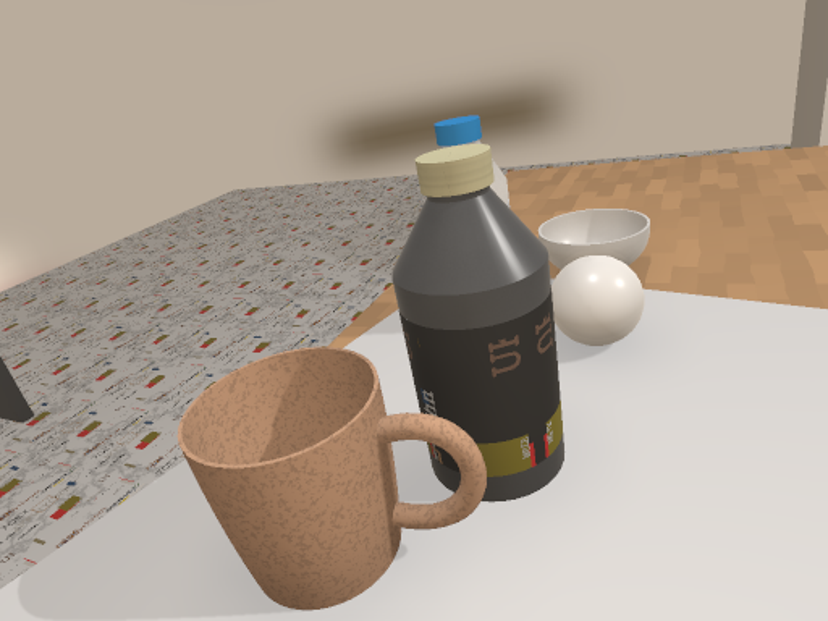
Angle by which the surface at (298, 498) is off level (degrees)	88
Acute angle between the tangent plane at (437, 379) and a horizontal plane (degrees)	90
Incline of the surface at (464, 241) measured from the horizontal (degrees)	56
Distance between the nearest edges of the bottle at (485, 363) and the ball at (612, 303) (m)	0.060
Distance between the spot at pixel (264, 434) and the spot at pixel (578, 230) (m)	0.344
